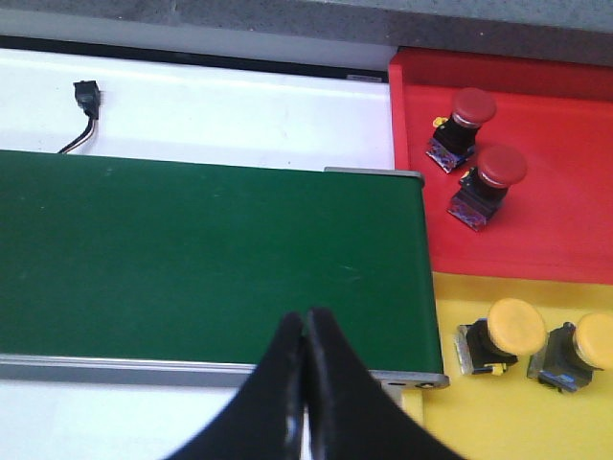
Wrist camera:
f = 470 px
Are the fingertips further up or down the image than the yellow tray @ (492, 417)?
Up.
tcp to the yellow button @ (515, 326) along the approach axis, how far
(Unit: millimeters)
161 mm.
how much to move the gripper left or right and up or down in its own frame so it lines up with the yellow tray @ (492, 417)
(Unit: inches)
5.2 in right / 7.2 in down.
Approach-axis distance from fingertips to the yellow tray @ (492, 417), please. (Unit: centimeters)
17.4 cm.
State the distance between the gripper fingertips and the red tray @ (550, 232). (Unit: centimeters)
37.7 cm.
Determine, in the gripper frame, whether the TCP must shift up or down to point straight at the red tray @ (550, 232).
Down.
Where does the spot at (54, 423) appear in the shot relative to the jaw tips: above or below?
Below.
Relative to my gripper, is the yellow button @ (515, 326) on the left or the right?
Right.
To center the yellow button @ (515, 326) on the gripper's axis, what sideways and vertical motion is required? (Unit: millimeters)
130 mm right / 99 mm down.
